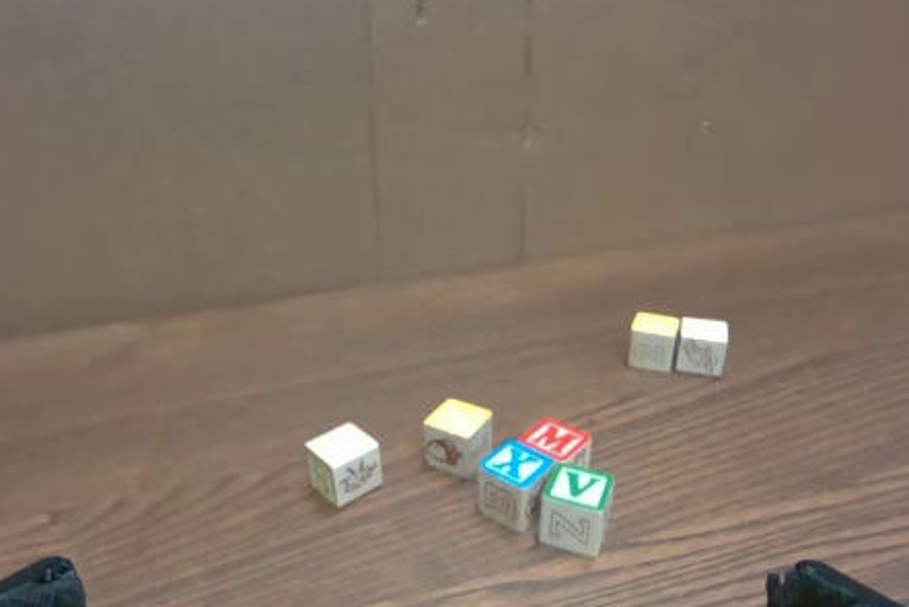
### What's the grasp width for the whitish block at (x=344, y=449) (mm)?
42mm

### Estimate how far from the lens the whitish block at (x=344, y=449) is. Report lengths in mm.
362mm

